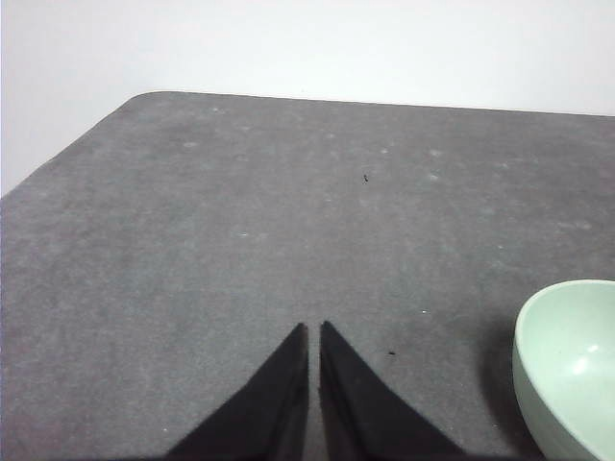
Q: Quick one: fingertip distance to the bowl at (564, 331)? I need it in cm. Reply in plain English.
A: 19.4 cm from the fingertips.
